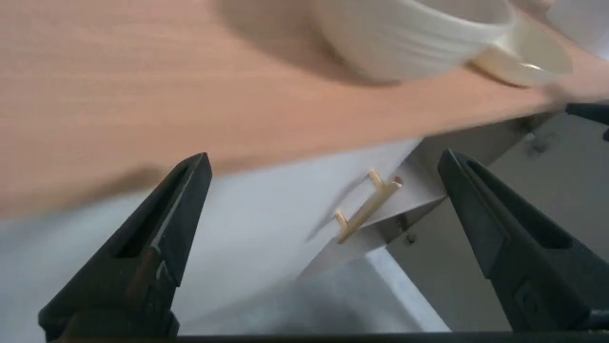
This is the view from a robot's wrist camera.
**Question:** Has the deep bowl at (409, 38) got more than 35 cm of space between it and the camera? Return a boolean.
**Answer:** false

**Question:** Identify the one closer to the camera: the surface at (482, 317) or the surface at (190, 176). Use a full sentence.
**Answer:** Between the surface at (190, 176) and the surface at (482, 317), the nearer to the camera turns out to be the surface at (190, 176).

**Question:** Looking at this photo, what's the depth of the surface at (405, 267)? Use a full sentence.
**Answer:** The distance from the camera to the surface at (405, 267) comes out to 89.3 cm.

